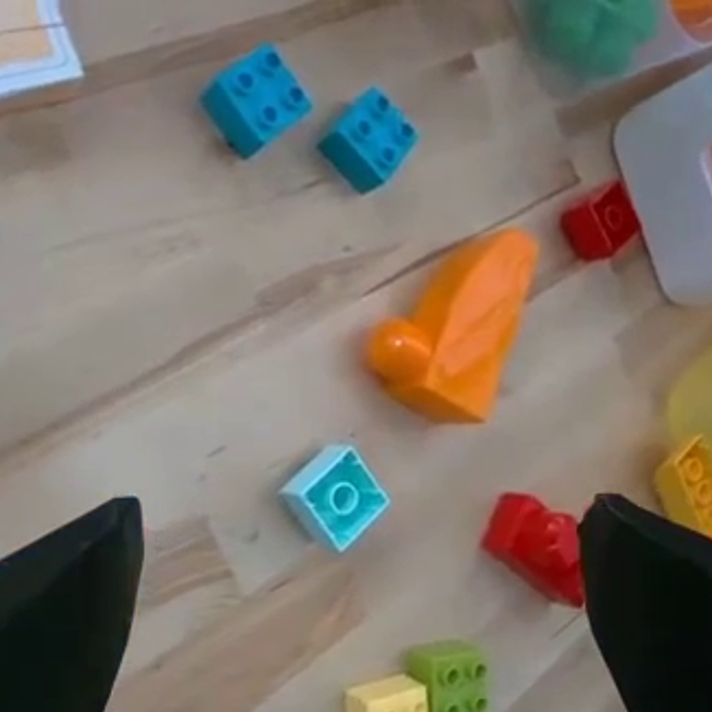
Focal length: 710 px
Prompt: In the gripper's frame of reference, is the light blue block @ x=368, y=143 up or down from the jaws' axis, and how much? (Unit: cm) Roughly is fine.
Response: 6 cm up

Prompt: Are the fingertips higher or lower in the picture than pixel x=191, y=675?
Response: higher

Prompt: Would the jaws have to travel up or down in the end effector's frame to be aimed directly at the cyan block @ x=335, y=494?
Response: down

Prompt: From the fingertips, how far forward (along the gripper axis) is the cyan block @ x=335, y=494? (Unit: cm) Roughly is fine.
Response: about 17 cm

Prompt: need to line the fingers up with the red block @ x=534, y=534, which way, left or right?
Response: right

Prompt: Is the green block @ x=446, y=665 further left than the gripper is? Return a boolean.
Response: false

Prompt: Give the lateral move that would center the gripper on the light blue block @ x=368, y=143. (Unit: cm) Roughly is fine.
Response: 2 cm right

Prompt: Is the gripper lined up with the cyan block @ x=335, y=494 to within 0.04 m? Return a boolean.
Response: false

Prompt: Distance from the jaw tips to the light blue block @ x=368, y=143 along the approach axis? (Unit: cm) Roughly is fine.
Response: about 23 cm

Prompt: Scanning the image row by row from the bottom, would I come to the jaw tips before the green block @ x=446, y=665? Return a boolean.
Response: false

